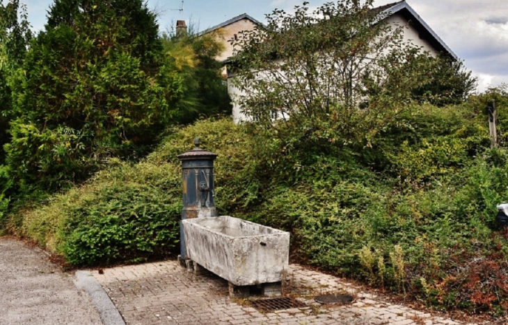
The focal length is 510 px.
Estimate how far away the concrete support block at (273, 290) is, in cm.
651.6
